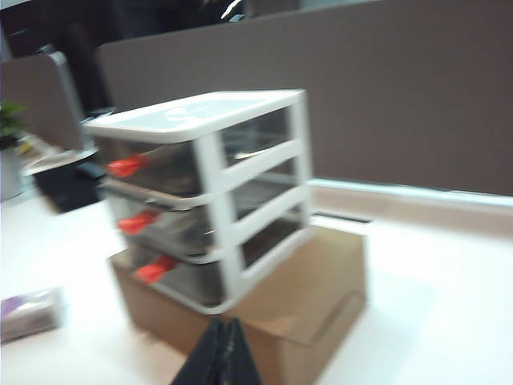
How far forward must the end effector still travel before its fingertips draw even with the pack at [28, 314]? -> about 22.2 cm
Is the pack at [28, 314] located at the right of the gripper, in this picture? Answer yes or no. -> no
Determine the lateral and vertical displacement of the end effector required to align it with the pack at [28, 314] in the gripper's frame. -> 26.8 cm to the left and 26.4 cm down
